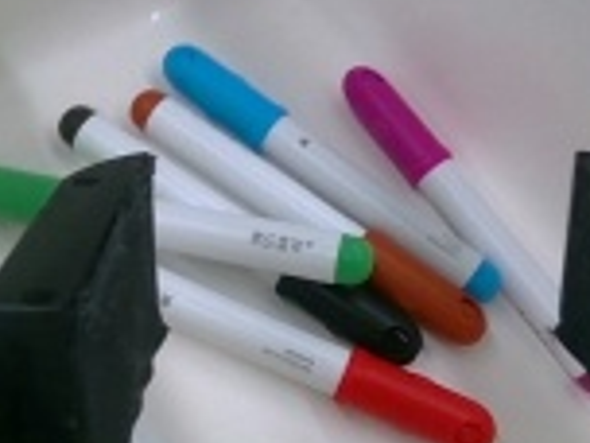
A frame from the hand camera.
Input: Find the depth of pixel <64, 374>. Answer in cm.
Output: 7.0
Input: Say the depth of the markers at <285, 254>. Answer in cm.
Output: 25.8
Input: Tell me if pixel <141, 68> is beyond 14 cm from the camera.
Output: Yes.
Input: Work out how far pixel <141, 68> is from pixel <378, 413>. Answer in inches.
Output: 5.6
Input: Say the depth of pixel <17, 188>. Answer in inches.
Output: 10.2
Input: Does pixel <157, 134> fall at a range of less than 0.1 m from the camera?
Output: No.
